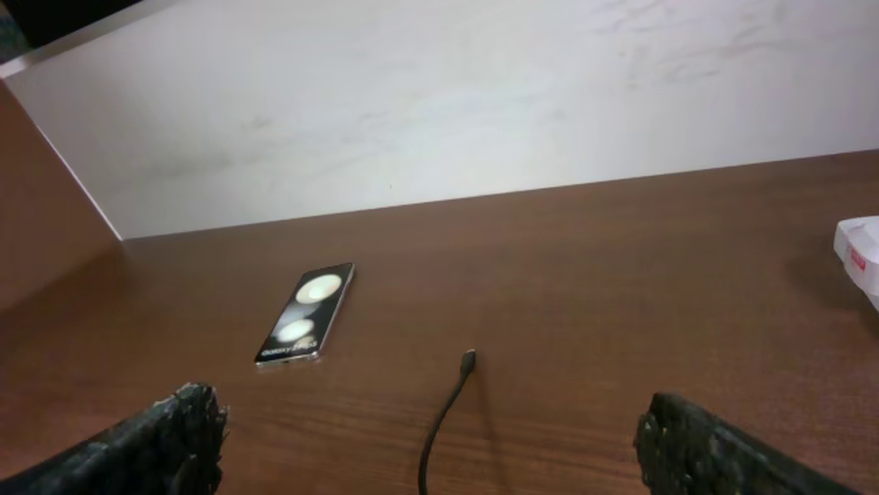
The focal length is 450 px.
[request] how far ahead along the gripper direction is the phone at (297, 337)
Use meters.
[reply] 0.306 m
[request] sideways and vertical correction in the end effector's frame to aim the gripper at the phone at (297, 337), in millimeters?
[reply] 145 mm to the left; 206 mm down
